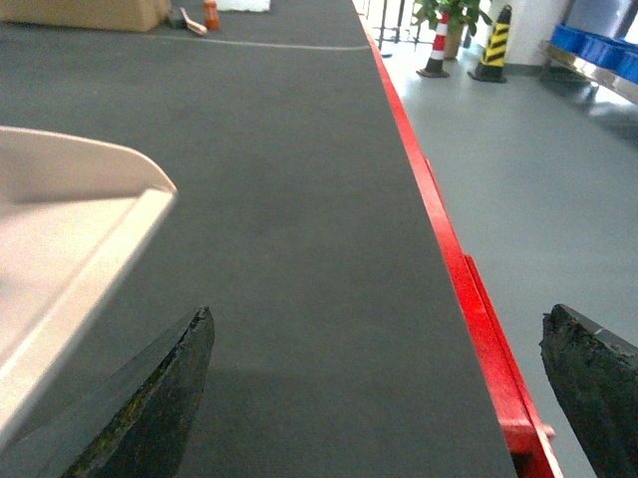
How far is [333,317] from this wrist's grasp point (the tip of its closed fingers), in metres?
0.316

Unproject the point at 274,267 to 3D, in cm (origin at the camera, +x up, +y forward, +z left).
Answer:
(-2.4, 46.8, 6.0)

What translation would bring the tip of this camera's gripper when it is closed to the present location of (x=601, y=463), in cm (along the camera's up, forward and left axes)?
(-2.0, -2.2, -4.6)

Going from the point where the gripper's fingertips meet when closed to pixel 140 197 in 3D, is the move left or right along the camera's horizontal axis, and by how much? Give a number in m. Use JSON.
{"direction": "left", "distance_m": 0.131}

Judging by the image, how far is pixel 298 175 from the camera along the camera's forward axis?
2.108 feet

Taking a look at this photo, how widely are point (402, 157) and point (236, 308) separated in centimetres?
44.1

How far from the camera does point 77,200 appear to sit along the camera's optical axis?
273 mm

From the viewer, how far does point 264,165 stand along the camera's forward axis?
66.3 cm

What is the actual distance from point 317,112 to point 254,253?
47.8 centimetres

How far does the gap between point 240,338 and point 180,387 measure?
1.036 feet

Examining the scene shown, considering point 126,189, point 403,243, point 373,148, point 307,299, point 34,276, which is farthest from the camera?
point 373,148

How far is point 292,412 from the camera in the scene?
32.9 centimetres

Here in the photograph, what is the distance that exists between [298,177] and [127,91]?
1.710ft

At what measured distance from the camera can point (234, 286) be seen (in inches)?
17.33

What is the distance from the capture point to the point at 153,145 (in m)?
0.692

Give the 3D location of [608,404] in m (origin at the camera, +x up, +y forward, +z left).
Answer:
(-0.030, 0.076, -0.054)

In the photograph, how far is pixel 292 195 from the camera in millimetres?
595

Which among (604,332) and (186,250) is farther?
(186,250)

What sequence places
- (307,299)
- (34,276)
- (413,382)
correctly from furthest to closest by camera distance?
1. (307,299)
2. (413,382)
3. (34,276)

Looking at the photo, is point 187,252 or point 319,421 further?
point 187,252

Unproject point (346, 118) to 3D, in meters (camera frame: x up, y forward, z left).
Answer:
(0.272, 0.839, -0.044)

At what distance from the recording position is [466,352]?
0.386m

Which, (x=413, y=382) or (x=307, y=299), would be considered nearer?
(x=413, y=382)

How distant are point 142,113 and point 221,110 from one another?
15.6 cm

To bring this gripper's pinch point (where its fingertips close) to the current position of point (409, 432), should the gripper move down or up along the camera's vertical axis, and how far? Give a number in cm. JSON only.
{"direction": "down", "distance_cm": 12.7}

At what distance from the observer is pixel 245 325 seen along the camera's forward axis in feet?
1.308
